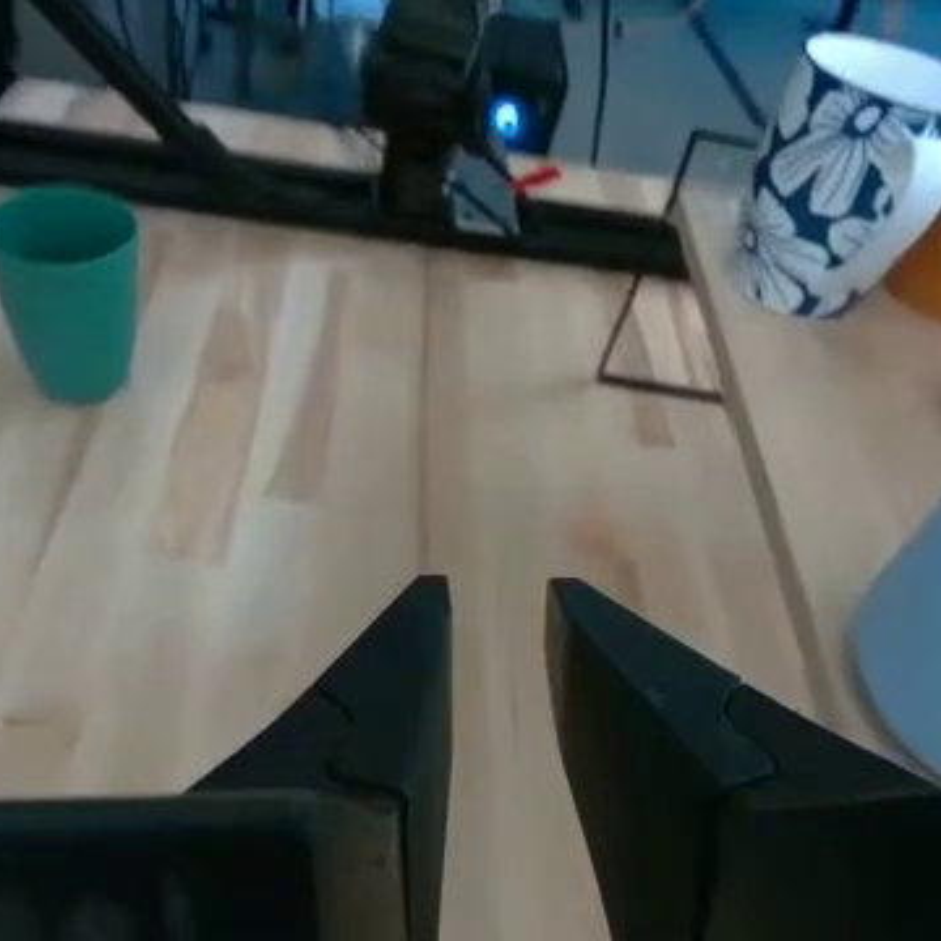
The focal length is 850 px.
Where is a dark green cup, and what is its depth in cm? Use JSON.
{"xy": [61, 231], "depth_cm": 46.8}
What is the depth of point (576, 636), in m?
0.09
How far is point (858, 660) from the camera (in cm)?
25.5
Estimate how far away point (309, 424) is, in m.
0.51
